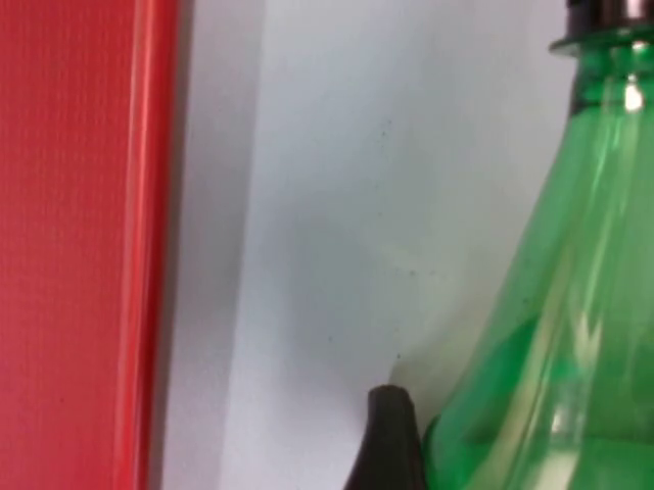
Operator: 5.8 centimetres: is the spot at pixel [376, 391] farther than that from the camera?
Robot: yes
Operator: Range to the spot at pixel [154, 459]? No need to be exact. Spell it out.
Robot: thirteen centimetres
Operator: how far away is the spot at pixel [154, 459] from the spot at pixel [35, 239]
No need to be exact. Spell it out.
Robot: five centimetres
Operator: distance camera the spot at pixel [415, 36]
No need to be exact. Spell it out.
Robot: eleven centimetres
Operator: From the camera, how far is the spot at pixel [18, 340]? No need to be exact. Spell it out.
Robot: thirteen centimetres
Operator: Check whether the distance from the camera to the spot at pixel [566, 454] is below 20 centimetres.
Robot: yes
Operator: Find out if the spot at pixel [247, 301] is farther than 9 centimetres from the camera
Robot: yes
